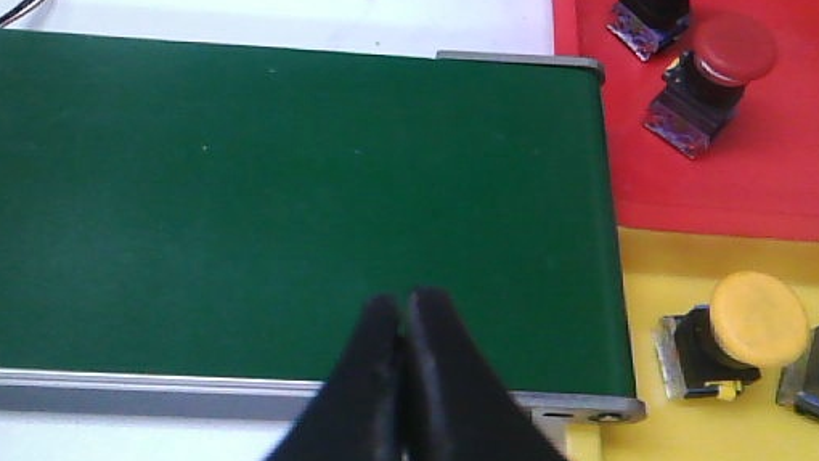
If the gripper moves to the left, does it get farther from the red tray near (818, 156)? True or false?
true

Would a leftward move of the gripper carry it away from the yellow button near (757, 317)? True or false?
true

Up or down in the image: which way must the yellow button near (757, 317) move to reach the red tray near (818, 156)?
up

